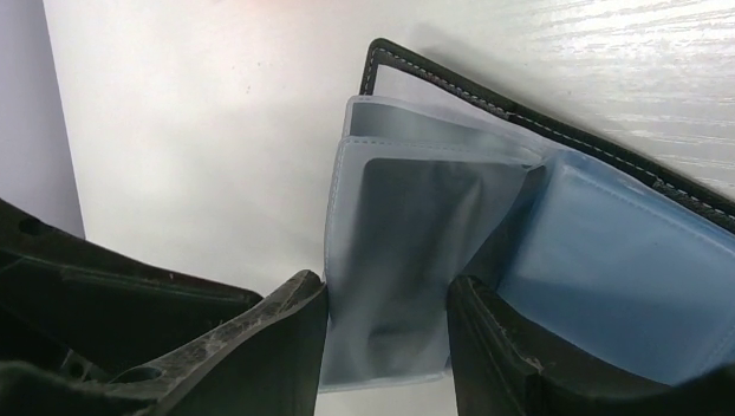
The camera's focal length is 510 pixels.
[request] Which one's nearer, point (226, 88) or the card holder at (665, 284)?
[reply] card holder at (665, 284)
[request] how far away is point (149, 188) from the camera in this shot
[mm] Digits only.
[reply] 443
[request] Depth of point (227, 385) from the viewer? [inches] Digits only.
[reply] 2.7
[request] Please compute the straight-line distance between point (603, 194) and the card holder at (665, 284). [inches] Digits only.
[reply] 1.1
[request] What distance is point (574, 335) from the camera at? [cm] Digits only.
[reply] 14.2
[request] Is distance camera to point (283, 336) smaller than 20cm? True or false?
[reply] true
